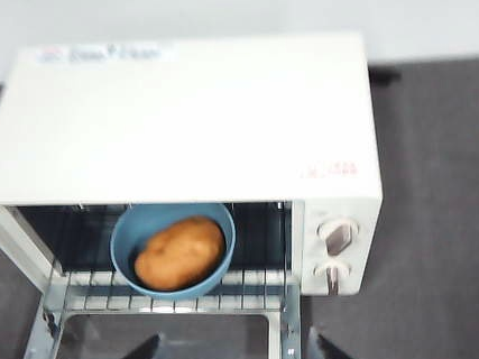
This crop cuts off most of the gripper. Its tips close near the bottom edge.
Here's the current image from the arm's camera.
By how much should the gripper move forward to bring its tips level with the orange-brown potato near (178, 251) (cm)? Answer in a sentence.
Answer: The fingertips would draw even with the orange-brown potato near (178, 251) after a forward move of 32.8 centimeters.
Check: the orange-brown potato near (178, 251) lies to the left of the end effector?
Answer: Yes
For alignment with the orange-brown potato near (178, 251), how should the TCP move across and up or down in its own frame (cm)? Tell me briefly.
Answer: Go 5.9 centimeters left and 10.3 centimeters down.
